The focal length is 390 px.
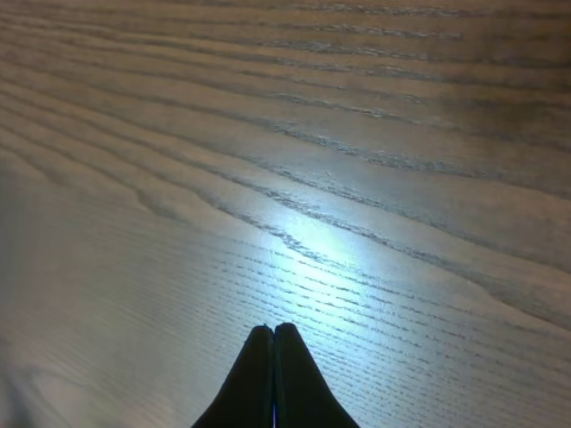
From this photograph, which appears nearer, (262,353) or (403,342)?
(262,353)

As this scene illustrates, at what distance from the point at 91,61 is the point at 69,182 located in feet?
0.26

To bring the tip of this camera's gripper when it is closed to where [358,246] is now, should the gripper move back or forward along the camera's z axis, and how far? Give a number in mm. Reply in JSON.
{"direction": "forward", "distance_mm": 72}

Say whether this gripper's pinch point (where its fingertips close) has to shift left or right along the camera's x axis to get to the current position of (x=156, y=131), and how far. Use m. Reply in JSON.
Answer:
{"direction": "left", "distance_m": 0.062}

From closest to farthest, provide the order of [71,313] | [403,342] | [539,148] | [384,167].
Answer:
[539,148] → [384,167] → [403,342] → [71,313]

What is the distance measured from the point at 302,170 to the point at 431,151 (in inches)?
2.03

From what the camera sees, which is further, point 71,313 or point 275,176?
point 71,313

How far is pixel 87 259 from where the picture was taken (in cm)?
25.5

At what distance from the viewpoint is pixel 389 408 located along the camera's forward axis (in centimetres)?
18.7

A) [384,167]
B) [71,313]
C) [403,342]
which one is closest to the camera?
[384,167]

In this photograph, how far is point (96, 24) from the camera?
0.19m

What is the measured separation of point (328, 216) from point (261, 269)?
48 millimetres

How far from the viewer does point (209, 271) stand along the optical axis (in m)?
0.21

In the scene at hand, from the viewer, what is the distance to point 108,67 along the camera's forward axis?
0.636ft

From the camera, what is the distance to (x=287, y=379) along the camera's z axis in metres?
0.07

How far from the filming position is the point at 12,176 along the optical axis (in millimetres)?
263

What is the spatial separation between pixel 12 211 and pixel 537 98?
1.065 ft

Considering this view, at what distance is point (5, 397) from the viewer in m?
0.40

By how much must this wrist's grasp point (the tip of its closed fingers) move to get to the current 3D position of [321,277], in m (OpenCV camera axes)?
(0.021, -0.005, 0.085)

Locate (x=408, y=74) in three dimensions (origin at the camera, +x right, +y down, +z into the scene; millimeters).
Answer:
(43, -49, 137)

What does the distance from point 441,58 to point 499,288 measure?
8.6 cm

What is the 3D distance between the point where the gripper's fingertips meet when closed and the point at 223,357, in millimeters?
145

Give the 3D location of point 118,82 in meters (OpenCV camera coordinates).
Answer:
(-0.086, -0.068, 0.194)

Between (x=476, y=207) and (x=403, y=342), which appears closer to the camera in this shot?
(x=476, y=207)

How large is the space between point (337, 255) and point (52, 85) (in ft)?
0.62

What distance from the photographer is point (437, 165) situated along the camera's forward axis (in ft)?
0.47

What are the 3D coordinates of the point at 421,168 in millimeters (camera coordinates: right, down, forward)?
(50, -17, 145)
